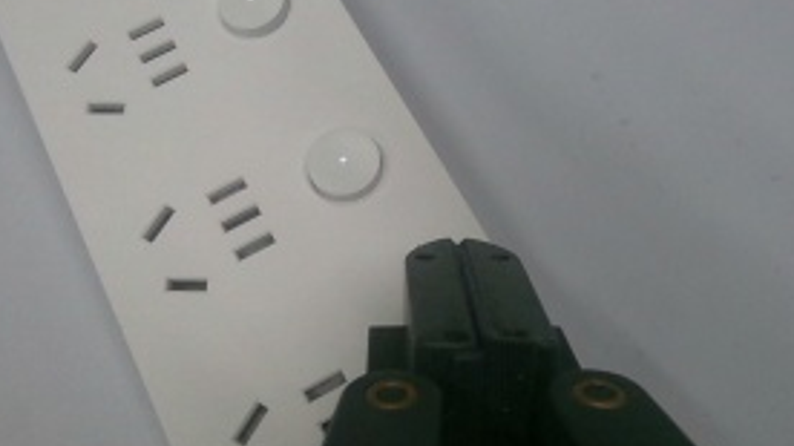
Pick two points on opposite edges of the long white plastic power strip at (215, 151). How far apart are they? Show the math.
True size: about 6.6 cm
Endpoints: (74, 211), (386, 79)
Size in pixels = sqrt((386 - 74)^2 + (211 - 79)^2) = 339 px
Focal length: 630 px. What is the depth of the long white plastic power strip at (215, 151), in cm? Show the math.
Distance from the camera = focal length * true size / size in pixels = 630 * 6.6 / 339 = 12.3 cm
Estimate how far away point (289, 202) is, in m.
0.118
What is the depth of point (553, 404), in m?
0.068
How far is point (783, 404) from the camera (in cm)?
13.6
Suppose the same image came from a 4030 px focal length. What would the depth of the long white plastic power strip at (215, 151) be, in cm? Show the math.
Distance from the camera = focal length * true size / size in pixels = 4030 * 6.6 / 339 = 78.5 cm
